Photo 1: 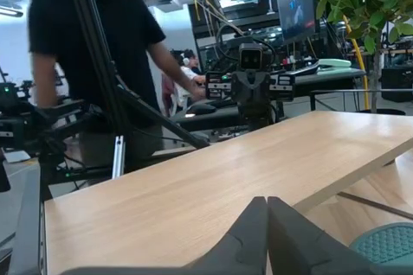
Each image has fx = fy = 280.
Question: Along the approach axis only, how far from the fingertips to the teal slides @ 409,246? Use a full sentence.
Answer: In the pointing direction, the distance still to close between the jaws and the teal slides @ 409,246 is 0.101 m.

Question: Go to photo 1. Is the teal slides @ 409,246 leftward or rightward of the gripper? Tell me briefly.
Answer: The teal slides @ 409,246 are positioned to the gripper's right.

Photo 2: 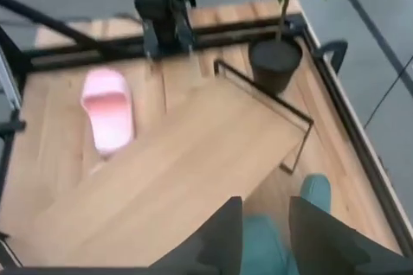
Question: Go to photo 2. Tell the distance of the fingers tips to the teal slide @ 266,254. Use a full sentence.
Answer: Measured at the fingertips, my distance to the teal slide @ 266,254 is 0.348 m.

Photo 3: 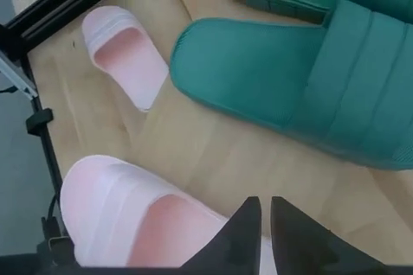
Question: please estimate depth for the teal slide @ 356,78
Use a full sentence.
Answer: Looking through the camera, the teal slide @ 356,78 is about 0.183 m away.

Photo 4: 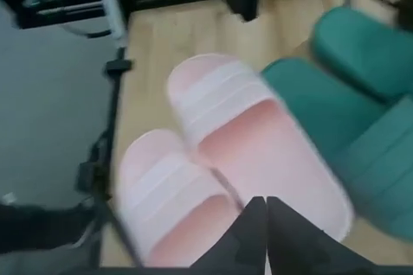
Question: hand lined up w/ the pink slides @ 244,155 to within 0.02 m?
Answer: no

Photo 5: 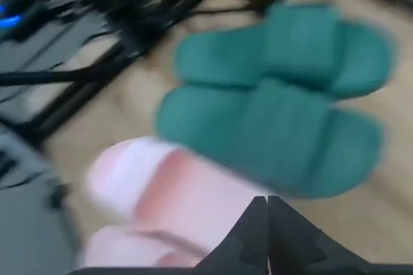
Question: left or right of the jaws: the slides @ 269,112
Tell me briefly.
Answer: Measured against the claw, the slides @ 269,112 lie right.

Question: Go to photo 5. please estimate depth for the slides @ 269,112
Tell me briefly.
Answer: The depth of the slides @ 269,112 is 0.268 m.

